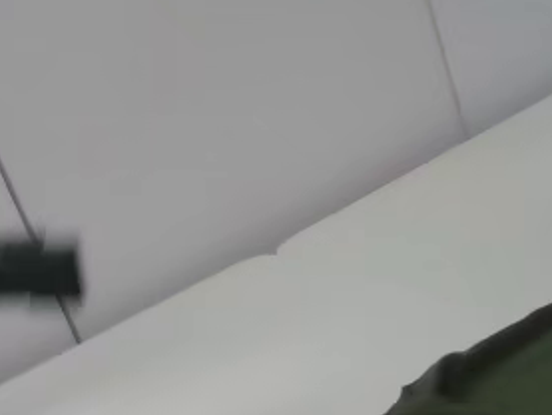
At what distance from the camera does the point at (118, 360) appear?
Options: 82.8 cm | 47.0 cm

82.8 cm

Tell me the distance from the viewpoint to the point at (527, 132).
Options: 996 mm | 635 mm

996 mm

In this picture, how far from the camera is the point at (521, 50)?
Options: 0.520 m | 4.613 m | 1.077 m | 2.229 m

1.077 m

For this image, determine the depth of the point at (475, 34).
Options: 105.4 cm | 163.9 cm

105.4 cm

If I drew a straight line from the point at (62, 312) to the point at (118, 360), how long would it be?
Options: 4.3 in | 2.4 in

4.3 in

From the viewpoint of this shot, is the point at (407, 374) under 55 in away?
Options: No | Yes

Yes

